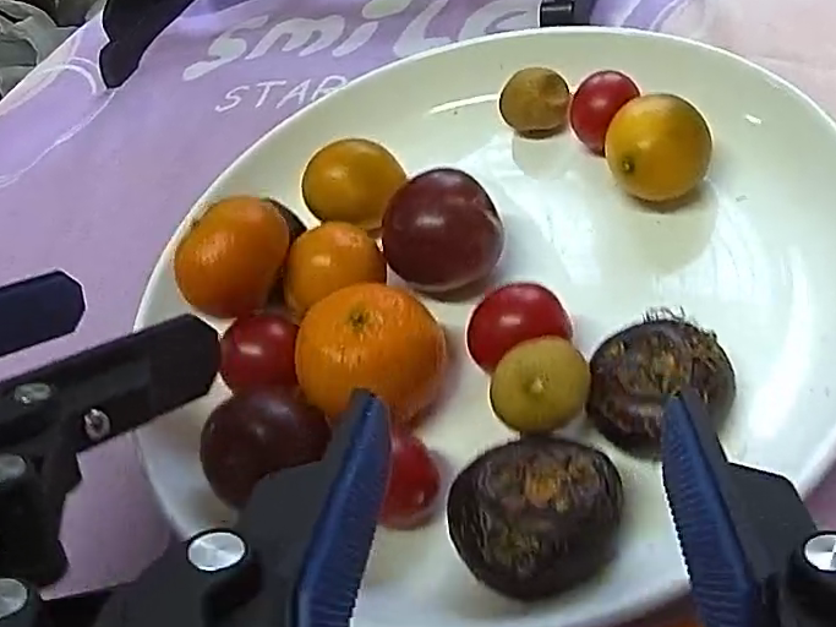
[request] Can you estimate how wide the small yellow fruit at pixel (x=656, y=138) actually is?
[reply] 3.7 centimeters
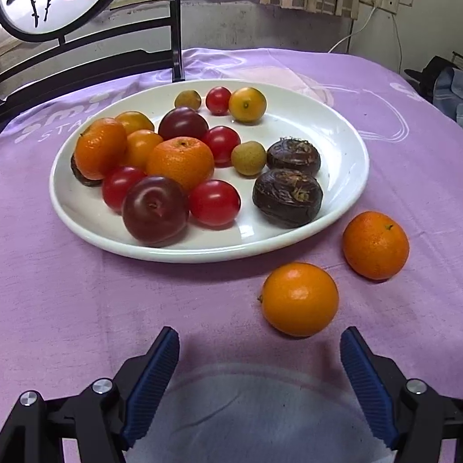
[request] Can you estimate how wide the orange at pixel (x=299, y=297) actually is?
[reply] 3.8 centimeters
